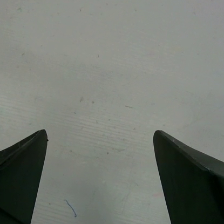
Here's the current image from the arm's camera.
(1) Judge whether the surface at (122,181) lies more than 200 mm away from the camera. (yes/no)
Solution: Yes
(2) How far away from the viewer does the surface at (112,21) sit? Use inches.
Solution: 12.0 in
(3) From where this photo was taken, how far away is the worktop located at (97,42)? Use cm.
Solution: 29.6 cm
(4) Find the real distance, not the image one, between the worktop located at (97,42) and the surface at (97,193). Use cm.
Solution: 20.0 cm
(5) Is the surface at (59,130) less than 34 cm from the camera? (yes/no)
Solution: Yes
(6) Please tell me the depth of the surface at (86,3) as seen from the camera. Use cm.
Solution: 30.6 cm
